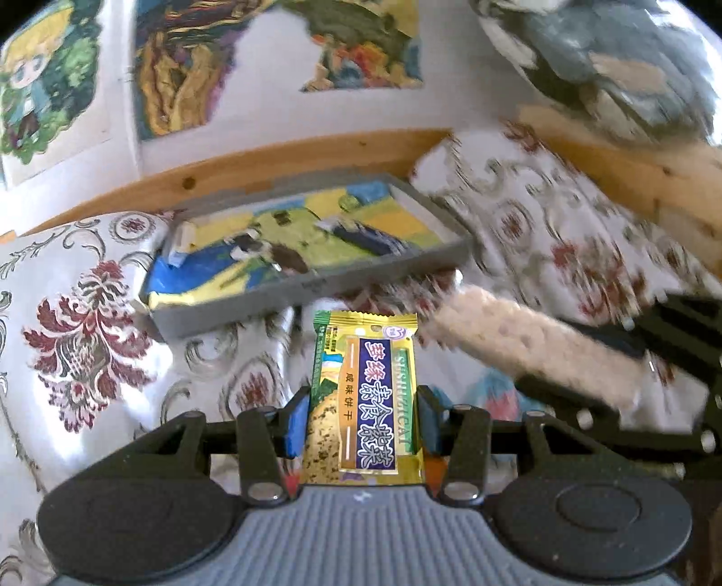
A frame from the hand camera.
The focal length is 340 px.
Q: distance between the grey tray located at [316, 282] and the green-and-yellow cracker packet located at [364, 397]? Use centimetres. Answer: 19.6
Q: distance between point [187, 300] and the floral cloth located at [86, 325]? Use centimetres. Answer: 12.3
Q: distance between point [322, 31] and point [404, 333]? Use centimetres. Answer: 58.5
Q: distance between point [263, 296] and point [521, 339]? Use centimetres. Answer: 23.5
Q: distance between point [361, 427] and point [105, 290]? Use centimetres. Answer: 33.0
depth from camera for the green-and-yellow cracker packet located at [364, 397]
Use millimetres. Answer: 138
